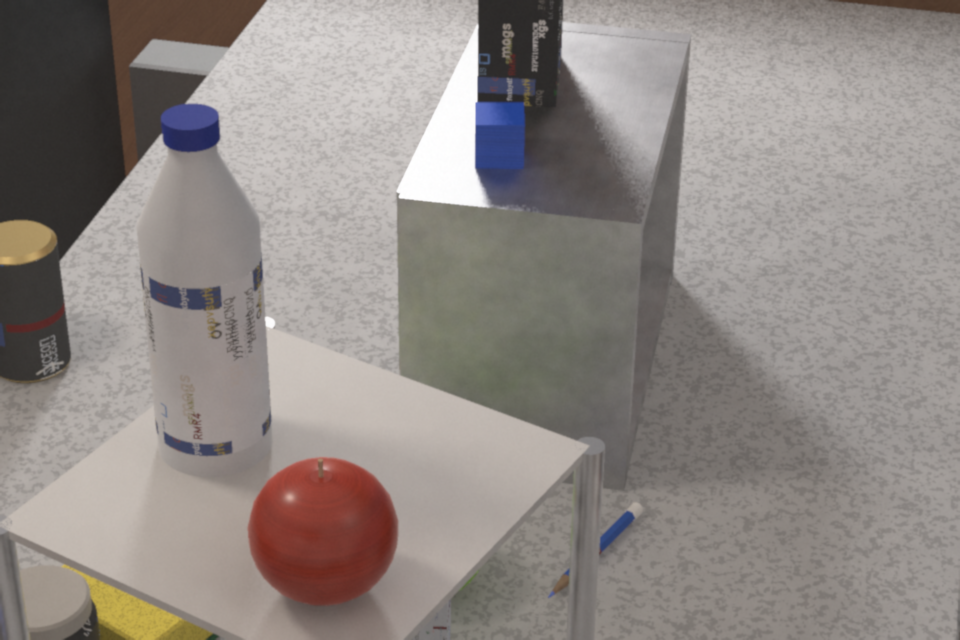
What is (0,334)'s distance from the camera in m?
1.60

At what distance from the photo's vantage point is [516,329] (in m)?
1.46

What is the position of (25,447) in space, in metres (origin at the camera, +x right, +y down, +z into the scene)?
(-0.358, 0.101, 1.559)

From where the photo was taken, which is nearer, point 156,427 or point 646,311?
point 156,427

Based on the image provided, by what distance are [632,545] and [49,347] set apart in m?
0.51

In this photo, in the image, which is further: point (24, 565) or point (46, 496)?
point (24, 565)

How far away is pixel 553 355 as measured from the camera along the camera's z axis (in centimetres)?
146.5

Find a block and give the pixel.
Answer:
(499, 135)

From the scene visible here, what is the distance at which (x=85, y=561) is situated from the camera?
3.468ft

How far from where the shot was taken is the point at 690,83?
211.0cm

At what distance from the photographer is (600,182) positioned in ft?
4.73

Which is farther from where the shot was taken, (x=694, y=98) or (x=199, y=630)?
(x=694, y=98)

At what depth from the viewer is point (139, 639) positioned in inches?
51.95

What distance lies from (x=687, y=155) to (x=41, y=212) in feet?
2.86

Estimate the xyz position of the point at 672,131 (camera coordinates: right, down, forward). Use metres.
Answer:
(0.164, -0.161, 1.688)

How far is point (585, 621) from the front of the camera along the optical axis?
121.1cm

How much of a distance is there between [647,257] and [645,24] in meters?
0.55

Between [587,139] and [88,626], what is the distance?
52.3 cm
